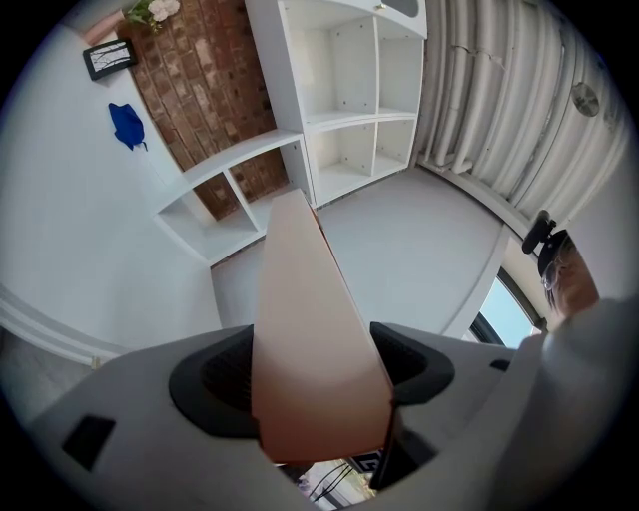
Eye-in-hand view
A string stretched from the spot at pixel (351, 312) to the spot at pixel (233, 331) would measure 7.3 cm.
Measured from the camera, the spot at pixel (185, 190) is 30.2 cm away.
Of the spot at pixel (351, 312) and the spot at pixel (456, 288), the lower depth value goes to the spot at pixel (351, 312).
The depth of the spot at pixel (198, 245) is 46.7 cm.
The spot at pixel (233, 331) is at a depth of 7.8 cm.
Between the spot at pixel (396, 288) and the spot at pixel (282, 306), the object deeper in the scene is the spot at pixel (396, 288).
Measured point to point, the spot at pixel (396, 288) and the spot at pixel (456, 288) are 35.0 cm apart.
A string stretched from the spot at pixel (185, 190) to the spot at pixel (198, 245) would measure 23.2 cm.
